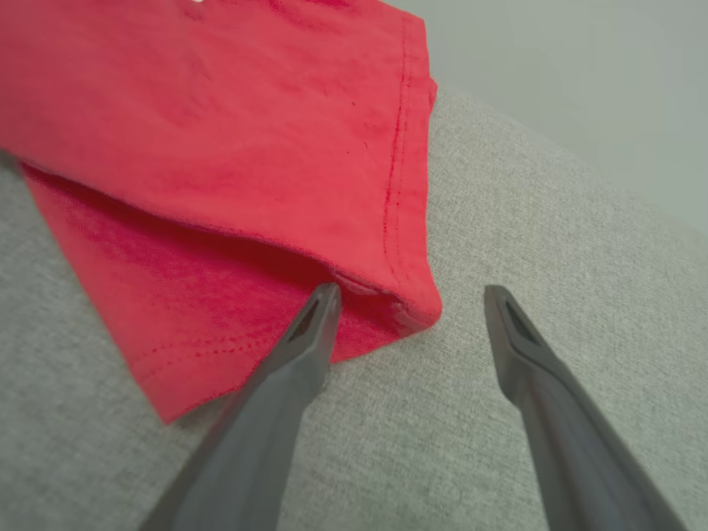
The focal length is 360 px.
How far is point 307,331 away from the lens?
91mm

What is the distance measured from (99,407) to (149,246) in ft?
0.155

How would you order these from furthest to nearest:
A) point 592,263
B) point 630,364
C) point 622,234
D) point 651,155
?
point 651,155 → point 622,234 → point 592,263 → point 630,364

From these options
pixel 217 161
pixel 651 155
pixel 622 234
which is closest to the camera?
pixel 217 161

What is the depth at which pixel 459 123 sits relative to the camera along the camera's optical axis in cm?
22.6

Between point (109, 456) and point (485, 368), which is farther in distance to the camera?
point (485, 368)

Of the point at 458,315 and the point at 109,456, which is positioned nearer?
the point at 109,456

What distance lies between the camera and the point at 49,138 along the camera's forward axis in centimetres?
10.9

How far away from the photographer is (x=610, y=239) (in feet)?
0.673

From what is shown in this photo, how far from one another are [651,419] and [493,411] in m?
0.082

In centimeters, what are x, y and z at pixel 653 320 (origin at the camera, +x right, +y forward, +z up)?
(16.0, 17.6, -3.0)

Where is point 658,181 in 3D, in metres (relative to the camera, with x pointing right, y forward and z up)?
(0.480, 0.516, 0.134)

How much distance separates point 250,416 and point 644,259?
0.804 feet

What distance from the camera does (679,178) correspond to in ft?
1.639

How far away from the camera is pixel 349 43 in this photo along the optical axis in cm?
21.9

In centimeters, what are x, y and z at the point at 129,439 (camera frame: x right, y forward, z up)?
(-5.6, 9.6, -4.4)

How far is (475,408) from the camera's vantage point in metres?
0.121

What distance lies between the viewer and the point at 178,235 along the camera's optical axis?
123mm

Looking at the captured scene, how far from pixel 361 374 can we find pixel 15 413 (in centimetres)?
8.8

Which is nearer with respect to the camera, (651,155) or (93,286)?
(93,286)

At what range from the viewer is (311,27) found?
0.706 feet

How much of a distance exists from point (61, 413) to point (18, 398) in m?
0.011
